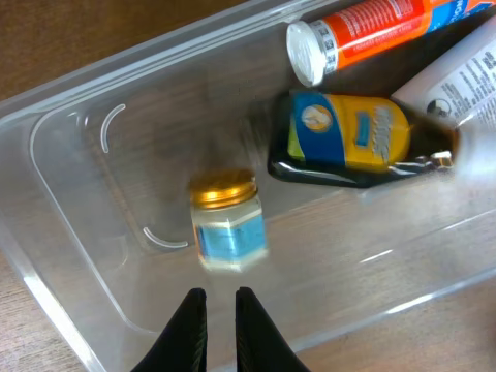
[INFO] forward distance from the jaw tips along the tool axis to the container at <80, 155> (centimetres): 11.9
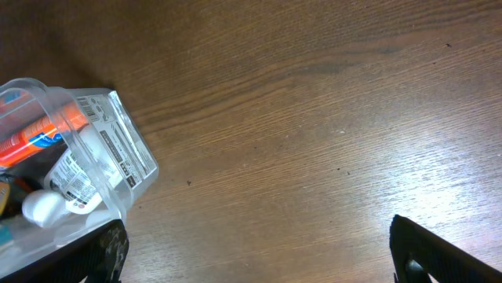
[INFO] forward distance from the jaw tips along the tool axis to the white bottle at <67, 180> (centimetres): 15.1
